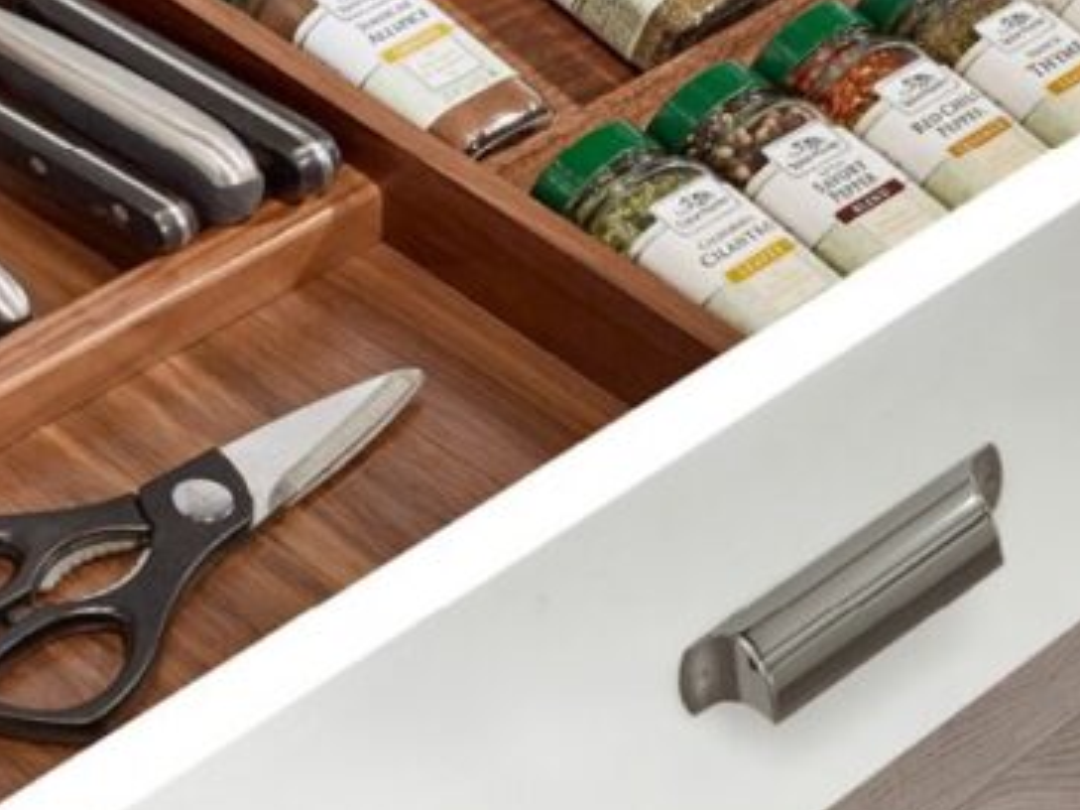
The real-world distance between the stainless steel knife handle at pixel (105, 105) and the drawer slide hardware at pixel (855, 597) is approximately 1.0 feet.
